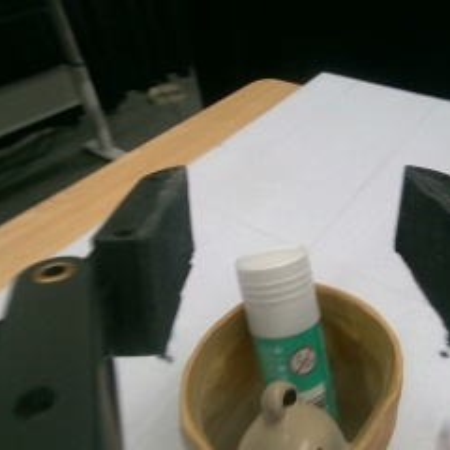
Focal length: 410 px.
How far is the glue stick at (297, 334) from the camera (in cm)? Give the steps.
True span ~ 2.4 cm
Edges: (255, 344), (321, 329)
Span in pixels = sqrt((321 - 255)**2 + (344 - 329)**2) = 68 px
Distance from the camera = focal length * true span / span in pixels = 410 * 2.4 / 68 = 14.5 cm
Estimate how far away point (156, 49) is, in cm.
213.1
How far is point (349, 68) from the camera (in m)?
0.87
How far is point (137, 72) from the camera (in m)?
2.08
